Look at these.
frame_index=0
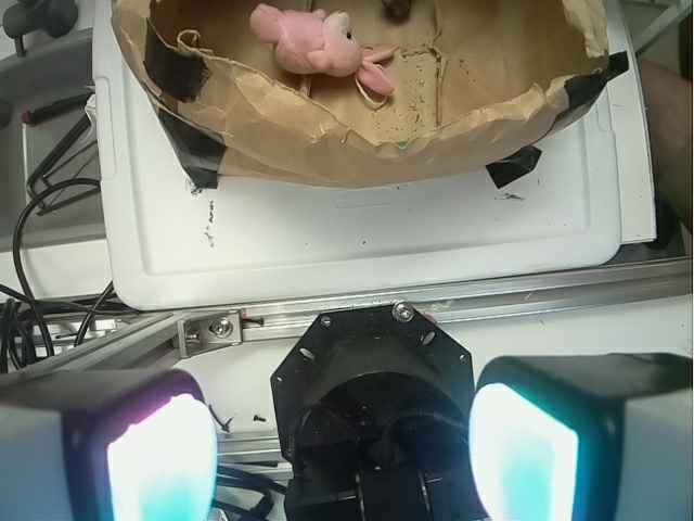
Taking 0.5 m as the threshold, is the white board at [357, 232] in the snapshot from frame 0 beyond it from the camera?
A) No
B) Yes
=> A
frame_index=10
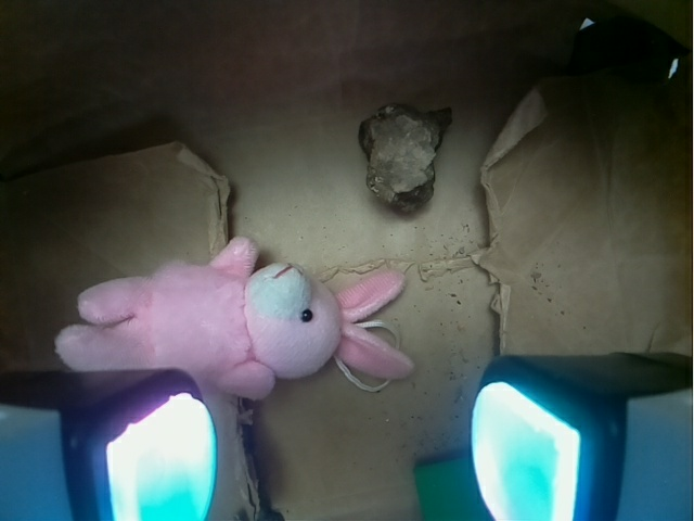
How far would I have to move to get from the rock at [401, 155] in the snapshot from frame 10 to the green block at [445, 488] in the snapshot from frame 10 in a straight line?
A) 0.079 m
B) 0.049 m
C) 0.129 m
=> C
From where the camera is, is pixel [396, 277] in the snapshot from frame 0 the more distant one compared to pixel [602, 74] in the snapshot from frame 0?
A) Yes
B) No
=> A
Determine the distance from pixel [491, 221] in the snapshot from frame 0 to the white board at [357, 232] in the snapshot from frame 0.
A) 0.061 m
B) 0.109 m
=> B
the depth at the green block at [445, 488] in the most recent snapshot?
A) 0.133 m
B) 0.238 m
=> A
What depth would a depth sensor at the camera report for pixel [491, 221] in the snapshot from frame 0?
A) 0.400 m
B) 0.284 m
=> B
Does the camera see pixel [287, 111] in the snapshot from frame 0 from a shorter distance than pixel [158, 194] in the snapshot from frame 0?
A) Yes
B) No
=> A
